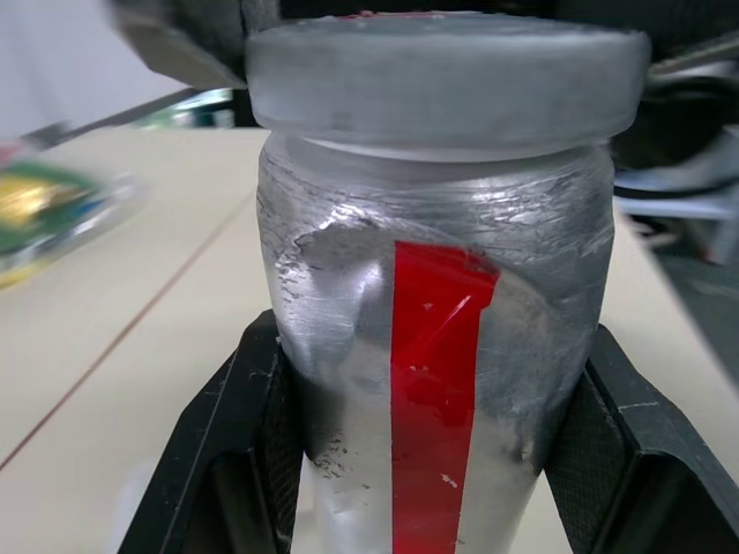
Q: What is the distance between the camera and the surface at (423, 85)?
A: 5 cm
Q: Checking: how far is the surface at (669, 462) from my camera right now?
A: 6 cm
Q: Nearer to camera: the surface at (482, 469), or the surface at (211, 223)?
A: The surface at (482, 469)
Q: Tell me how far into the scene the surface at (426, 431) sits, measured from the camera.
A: 6 cm
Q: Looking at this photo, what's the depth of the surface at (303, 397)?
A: 7 cm
